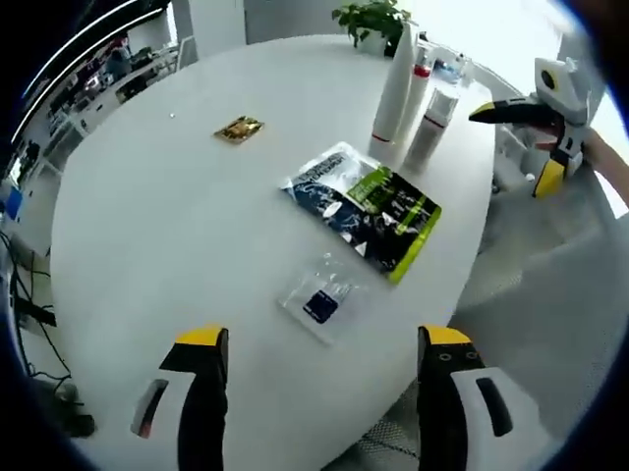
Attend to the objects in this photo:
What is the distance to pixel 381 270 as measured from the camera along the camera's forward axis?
0.18m

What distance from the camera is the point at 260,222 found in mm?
201

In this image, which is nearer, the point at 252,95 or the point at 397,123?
the point at 397,123

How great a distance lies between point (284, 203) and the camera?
8.39 inches

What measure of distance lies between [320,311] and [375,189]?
0.14m

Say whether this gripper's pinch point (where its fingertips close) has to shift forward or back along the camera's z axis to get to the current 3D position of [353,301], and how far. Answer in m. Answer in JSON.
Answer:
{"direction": "forward", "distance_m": 0.046}

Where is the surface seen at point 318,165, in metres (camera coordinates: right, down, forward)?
(0.000, -0.084, 0.239)

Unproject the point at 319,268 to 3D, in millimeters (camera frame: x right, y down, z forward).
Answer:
(1, 29, 183)

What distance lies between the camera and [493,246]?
0.711ft

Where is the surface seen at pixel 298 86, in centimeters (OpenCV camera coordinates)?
(-4.4, -32.2, 36.4)

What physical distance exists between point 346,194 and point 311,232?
5.8 centimetres

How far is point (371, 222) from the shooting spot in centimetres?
20.4

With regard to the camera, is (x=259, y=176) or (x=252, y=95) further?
(x=252, y=95)

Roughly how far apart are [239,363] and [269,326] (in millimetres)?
43

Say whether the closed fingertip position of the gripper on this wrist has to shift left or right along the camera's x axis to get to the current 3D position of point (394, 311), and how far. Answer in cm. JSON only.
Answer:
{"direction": "right", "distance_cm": 7.0}

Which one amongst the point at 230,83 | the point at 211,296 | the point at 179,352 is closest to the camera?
the point at 179,352

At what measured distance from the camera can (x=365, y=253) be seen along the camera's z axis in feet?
0.61

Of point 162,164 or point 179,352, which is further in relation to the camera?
point 162,164

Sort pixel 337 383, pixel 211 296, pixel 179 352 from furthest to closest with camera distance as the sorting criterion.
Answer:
pixel 211 296
pixel 337 383
pixel 179 352

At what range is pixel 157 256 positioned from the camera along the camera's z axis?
0.17 meters

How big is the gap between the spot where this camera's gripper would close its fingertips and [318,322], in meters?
0.04

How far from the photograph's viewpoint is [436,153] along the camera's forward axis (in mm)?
281

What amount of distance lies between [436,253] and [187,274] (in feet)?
0.84

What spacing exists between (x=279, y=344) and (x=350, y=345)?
0.189ft

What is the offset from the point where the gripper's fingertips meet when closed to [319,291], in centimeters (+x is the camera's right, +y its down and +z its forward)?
(0.3, -0.3, 4.7)

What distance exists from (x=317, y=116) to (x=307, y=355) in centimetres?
32.9

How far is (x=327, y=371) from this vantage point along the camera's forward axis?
5.57 inches
